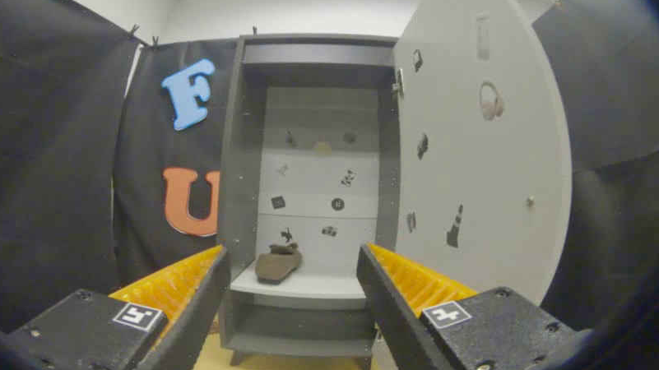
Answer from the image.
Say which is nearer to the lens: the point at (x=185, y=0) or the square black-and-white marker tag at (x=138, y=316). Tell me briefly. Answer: Going with the square black-and-white marker tag at (x=138, y=316).
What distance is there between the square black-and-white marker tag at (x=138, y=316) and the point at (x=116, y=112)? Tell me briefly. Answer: approx 1.253 m
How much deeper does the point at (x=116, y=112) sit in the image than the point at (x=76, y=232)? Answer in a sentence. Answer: The point at (x=116, y=112) sits 0.188 m further back.
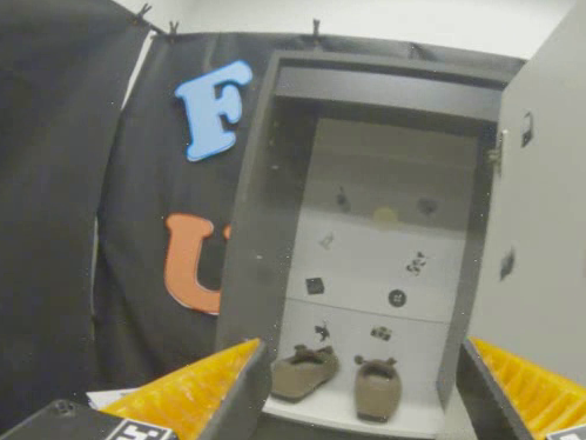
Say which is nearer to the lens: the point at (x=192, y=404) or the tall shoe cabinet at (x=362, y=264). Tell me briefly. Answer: Going with the point at (x=192, y=404).
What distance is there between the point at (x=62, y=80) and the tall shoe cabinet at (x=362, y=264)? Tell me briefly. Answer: approx 1.030 m
